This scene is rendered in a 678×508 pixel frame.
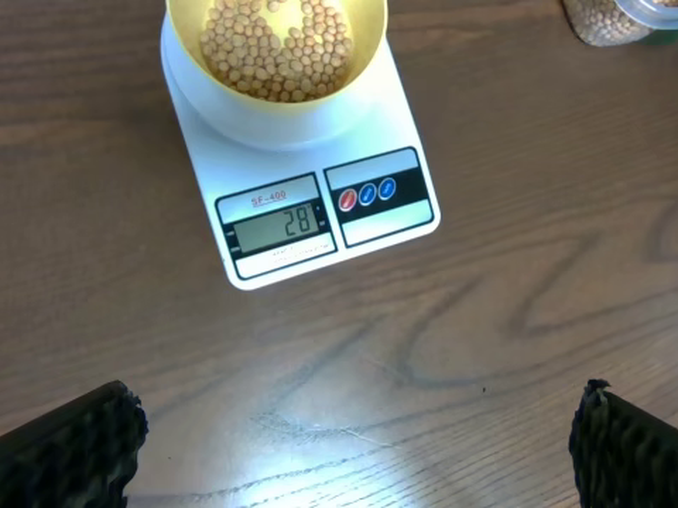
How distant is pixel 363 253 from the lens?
1.036 feet

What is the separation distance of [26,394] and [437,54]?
14.47 inches

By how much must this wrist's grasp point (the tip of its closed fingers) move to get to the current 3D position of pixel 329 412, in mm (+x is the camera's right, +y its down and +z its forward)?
(-10, 75, 220)

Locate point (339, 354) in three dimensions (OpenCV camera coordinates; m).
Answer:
(0.001, 0.070, 0.320)

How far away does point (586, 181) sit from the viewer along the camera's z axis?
0.364 meters

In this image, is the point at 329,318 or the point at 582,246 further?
the point at 582,246

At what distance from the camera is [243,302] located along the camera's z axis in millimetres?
314

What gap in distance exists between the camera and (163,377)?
0.301 metres

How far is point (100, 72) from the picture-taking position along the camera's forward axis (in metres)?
0.314

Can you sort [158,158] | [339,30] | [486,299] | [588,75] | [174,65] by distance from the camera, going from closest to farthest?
[174,65]
[339,30]
[158,158]
[486,299]
[588,75]

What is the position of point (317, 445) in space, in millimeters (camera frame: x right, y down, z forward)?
(-15, 130, 312)

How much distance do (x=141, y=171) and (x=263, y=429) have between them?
0.190 meters

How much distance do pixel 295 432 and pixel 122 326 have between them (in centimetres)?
13.3

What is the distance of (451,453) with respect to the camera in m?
0.325

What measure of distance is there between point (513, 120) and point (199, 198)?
0.247 m

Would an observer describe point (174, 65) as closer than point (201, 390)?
Yes

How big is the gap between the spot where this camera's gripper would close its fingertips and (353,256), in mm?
222

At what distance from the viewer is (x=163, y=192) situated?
31.3 cm

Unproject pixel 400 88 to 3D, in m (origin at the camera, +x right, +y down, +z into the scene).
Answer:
(0.044, -0.117, 0.321)

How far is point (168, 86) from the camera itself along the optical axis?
0.973 feet

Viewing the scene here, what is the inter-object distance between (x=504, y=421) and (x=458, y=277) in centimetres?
11.2

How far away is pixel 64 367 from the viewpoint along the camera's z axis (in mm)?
293

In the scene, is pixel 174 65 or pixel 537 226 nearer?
pixel 174 65

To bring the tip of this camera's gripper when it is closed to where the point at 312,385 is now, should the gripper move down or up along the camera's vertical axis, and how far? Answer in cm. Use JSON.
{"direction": "down", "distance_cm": 5.7}

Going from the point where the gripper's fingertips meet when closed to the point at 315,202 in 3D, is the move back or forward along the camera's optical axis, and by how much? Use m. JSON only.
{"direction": "forward", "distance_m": 0.213}

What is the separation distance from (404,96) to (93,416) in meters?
0.289

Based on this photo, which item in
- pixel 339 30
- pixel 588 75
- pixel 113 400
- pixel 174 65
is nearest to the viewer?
pixel 113 400
